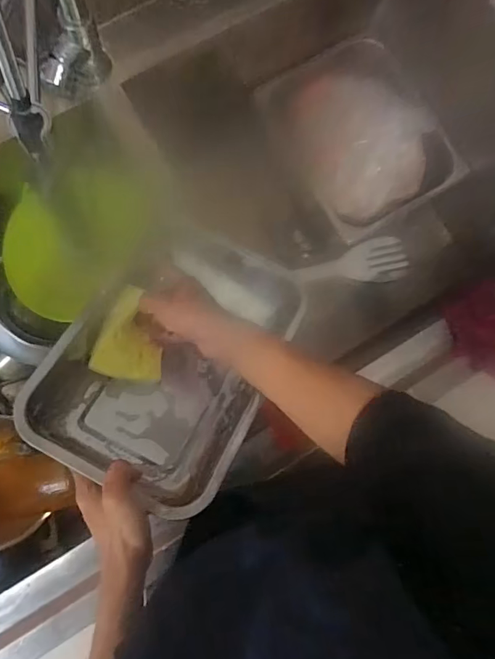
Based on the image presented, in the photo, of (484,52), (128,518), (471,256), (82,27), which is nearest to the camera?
(128,518)

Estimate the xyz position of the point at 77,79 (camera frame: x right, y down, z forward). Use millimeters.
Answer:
(-233, -341, 625)

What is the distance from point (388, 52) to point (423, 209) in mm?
313

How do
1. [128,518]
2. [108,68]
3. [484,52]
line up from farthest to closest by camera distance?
[484,52], [108,68], [128,518]

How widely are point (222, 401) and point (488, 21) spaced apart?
73.8 centimetres

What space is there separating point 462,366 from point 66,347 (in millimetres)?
506

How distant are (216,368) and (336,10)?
712 mm

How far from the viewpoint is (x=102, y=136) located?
0.68 metres

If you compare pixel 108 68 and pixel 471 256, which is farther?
pixel 471 256

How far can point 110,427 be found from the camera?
0.49 metres

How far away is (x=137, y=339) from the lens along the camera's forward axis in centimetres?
51.8

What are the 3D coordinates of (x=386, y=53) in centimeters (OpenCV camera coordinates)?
(25.1, -50.2, 86.9)

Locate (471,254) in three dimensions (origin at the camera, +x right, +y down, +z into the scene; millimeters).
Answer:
(458, -152, 966)

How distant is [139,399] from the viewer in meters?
0.52

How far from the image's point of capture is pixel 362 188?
0.81 meters

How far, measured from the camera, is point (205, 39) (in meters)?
0.68

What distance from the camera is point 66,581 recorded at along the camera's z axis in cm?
51.3

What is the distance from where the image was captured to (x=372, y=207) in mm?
829

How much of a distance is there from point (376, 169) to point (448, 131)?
0.20 m

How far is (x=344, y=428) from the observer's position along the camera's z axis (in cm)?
37.6

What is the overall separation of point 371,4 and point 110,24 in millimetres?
480

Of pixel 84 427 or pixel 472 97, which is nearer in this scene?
pixel 84 427

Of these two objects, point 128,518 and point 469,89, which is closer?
point 128,518
